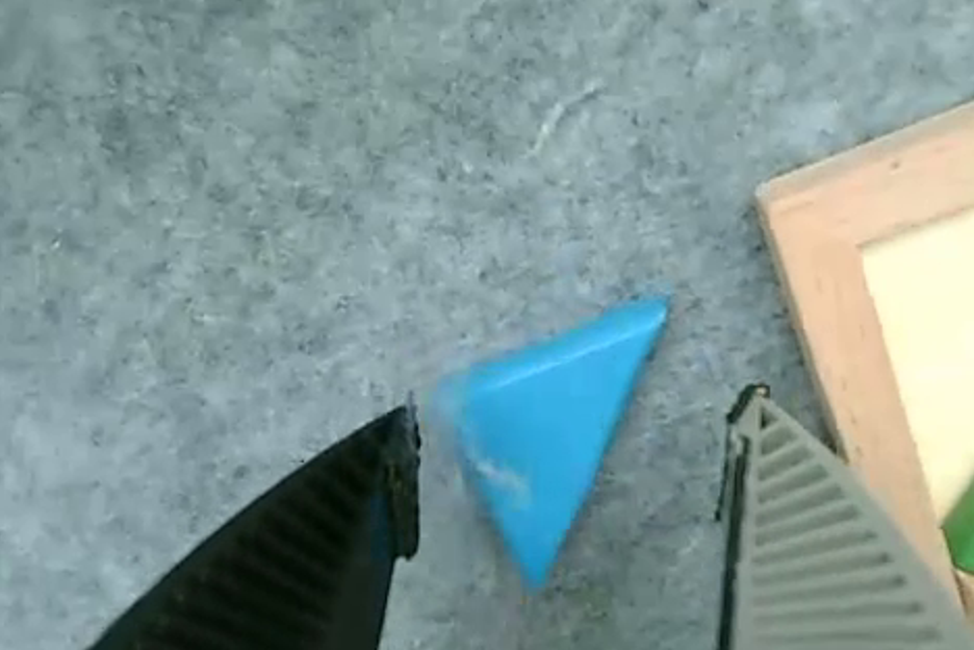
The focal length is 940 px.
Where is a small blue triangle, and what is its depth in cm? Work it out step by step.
Position in the image: (544, 428)
Edges: (454, 376), (608, 446)
Size in pixels = √((608 − 454)² + (446 − 376)²) = 169 px
Actual size ≈ 2.4 cm
Distance = focal length × actual size ÷ size in pixels = 940 × 2.4 ÷ 169 = 13.3 cm
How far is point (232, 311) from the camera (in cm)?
13.6
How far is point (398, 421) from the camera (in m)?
0.127
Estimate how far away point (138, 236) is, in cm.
13.3
